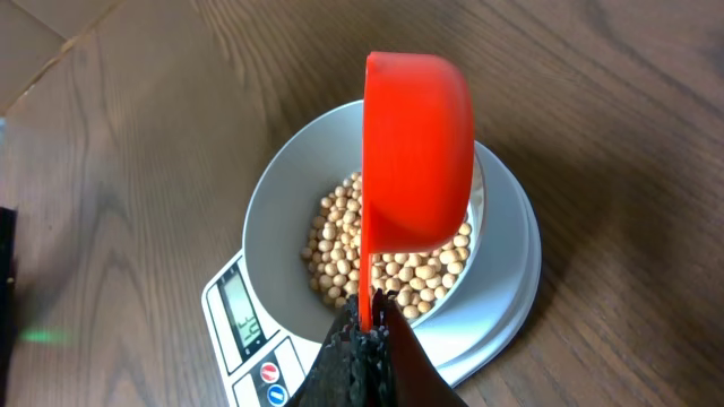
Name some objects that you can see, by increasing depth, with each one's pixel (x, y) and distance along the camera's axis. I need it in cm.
beige soybean: [448, 280]; 16.9 cm
beige soybean: [403, 297]; 17.1 cm
beige soybean: [425, 271]; 17.2 cm
beige soybean: [448, 257]; 17.4 cm
beige soybean: [405, 274]; 17.5 cm
beige soybean: [343, 266]; 19.2 cm
white bowl: [284, 202]; 20.4 cm
white digital kitchen scale: [260, 363]; 22.7 cm

